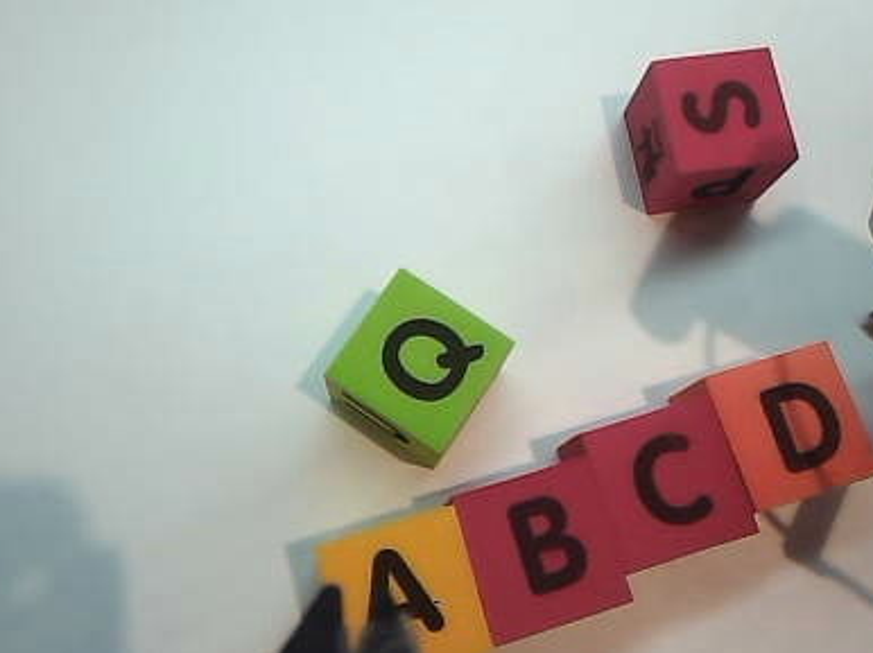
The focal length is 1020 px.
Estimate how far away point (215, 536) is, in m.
0.395
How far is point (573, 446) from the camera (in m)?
0.376
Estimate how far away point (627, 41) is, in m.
0.476
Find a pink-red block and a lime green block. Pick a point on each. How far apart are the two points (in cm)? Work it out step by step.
Pink-red block: pixel (709, 123), depth ~ 40.9 cm
Lime green block: pixel (412, 373), depth ~ 37.0 cm
Offset across the image ~ 15.0 cm
Depth offset = 40.9 - 37.0 = 3.9 cm
Distance = sqrt(offset across the image**2 + depth offset**2) = sqrt(15.0**2 + 3.9**2) = 15.5 cm
